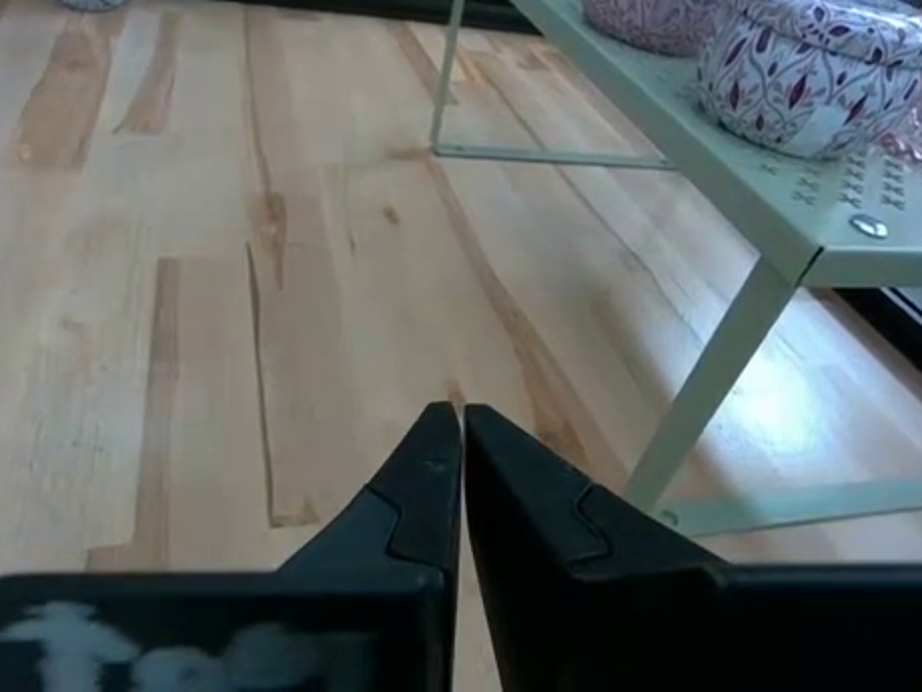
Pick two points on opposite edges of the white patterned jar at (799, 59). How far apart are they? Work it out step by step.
Actual size: about 5.6 cm
Edges: (721, 22), (907, 110)
Size in pixels = sqrt((907 - 721)^2 + (110 - 22)^2) = 206 px
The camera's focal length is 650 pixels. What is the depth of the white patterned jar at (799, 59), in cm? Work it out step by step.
Distance = focal length * actual size / size in pixels = 650 * 5.6 / 206 = 17.7 cm
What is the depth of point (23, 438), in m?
0.23
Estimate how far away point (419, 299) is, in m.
0.33
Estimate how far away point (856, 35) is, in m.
0.17
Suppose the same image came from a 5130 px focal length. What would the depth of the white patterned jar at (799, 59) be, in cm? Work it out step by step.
Distance = focal length * actual size / size in pixels = 5130 * 5.6 / 206 = 139.5 cm
